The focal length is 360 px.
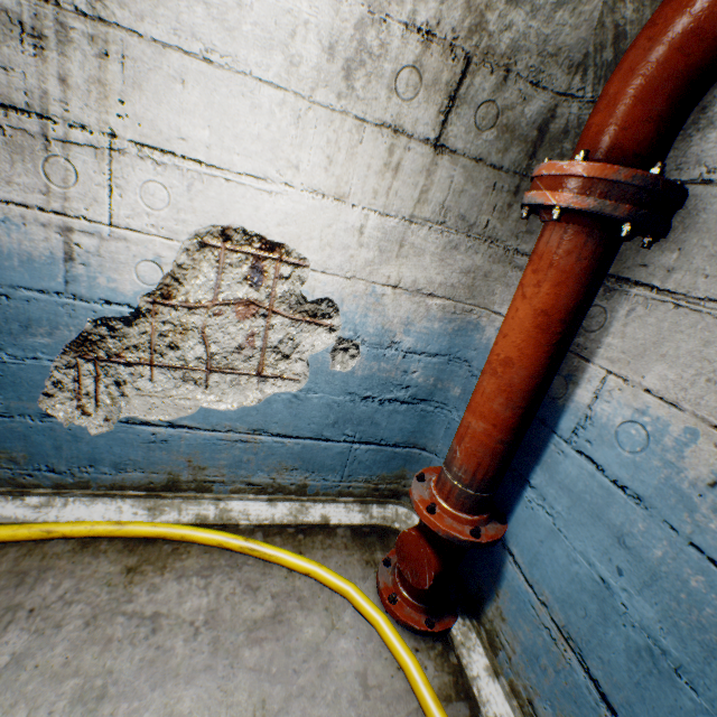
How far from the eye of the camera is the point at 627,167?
113 centimetres

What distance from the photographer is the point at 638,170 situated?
3.48 feet

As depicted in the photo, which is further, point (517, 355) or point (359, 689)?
point (359, 689)

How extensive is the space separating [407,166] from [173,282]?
46.9 inches

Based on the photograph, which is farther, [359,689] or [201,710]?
[359,689]

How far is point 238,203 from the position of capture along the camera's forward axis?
5.11 feet

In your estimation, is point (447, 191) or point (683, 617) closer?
point (683, 617)

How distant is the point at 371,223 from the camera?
1.72m

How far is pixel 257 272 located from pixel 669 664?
2.03 metres

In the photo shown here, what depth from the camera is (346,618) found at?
1.86m

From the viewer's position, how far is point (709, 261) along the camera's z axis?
1117 mm

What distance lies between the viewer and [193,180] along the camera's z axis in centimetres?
149

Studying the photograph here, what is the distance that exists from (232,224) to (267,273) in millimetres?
256

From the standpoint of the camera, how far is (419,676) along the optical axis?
1.64 meters

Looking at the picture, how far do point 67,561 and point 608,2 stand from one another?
3287 mm

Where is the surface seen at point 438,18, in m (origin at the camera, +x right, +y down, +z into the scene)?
(0.30, -1.27, 1.34)

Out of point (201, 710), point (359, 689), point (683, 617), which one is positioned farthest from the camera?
point (359, 689)

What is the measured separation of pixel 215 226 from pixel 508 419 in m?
1.50

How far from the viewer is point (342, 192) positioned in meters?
1.63

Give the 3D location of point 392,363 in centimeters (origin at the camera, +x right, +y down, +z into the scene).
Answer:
(20, 3, 206)

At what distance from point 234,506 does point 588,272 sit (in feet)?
7.16

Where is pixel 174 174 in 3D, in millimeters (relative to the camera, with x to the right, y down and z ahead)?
(-752, -752, 1463)

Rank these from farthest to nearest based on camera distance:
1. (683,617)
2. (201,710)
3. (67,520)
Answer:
(67,520), (201,710), (683,617)
